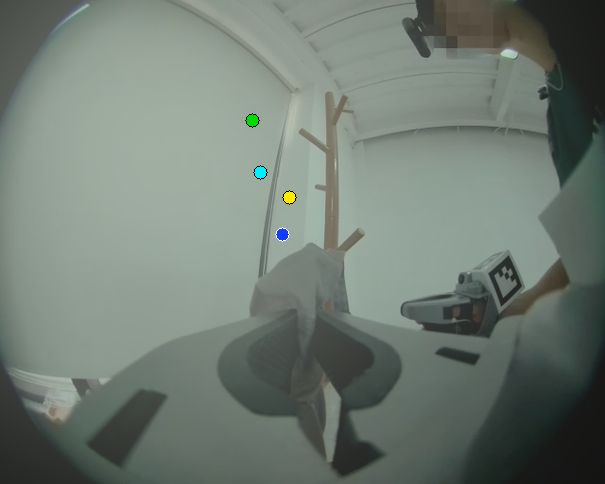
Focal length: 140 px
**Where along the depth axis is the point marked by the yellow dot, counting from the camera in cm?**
72

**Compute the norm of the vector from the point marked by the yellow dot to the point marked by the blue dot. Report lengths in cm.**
20

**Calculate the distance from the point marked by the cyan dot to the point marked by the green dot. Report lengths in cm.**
32

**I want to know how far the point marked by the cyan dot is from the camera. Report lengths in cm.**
71

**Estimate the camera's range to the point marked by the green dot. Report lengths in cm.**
63

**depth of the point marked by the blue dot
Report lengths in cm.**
73

